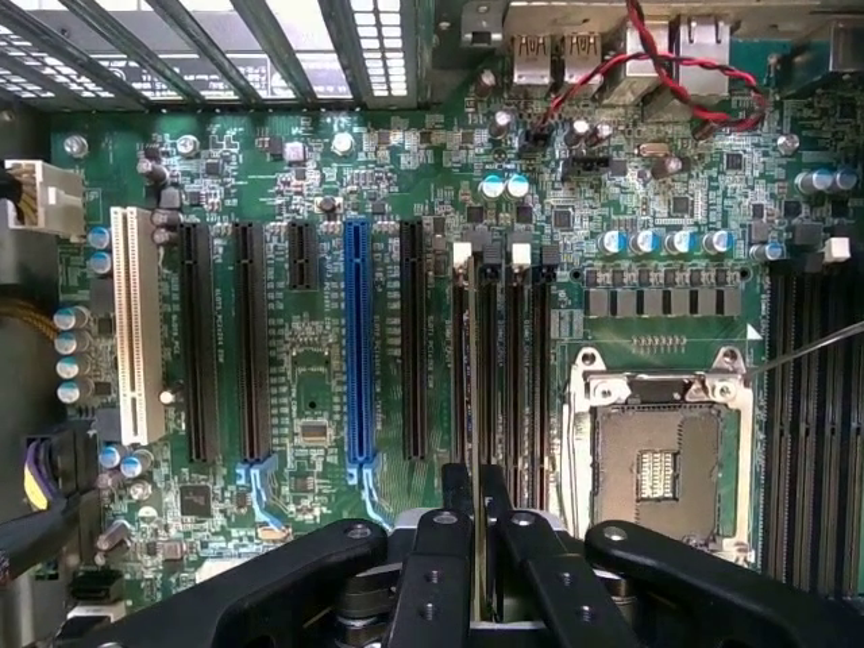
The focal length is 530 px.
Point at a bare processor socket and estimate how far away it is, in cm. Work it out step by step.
Position in the image: (658, 461)
Edge pixels: (562, 454), (752, 454)
Apparent size = 752 - 562 = 190 px
True size: about 7.7 cm
Distance from the camera = focal length * true size / apparent size = 530 * 7.7 / 190 = 21.5 cm
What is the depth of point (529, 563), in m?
0.091
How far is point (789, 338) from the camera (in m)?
0.203
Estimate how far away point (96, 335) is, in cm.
20.2
